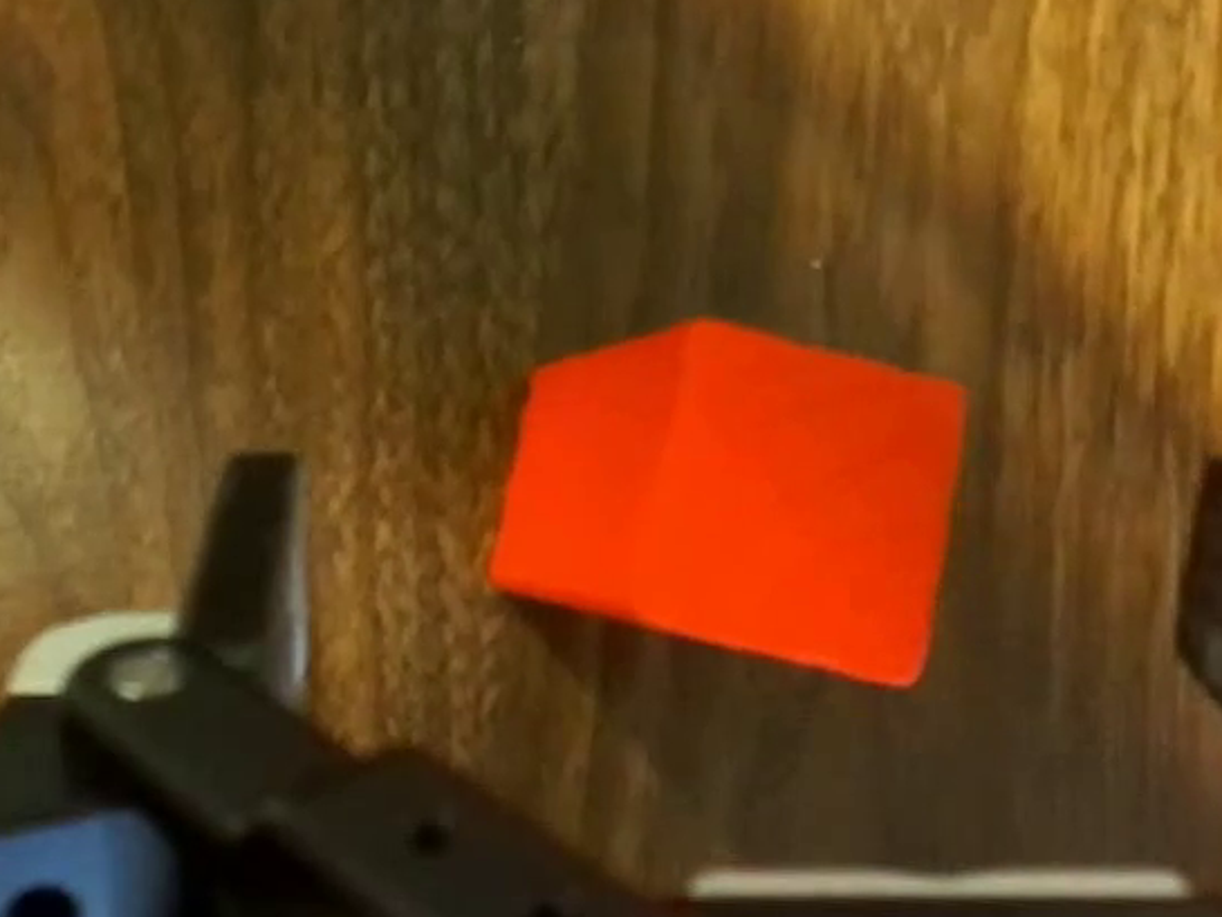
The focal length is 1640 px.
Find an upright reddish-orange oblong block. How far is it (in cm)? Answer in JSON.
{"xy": [734, 503], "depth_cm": 15.5}
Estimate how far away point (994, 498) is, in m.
0.227
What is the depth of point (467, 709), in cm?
20.9
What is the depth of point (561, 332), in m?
0.216
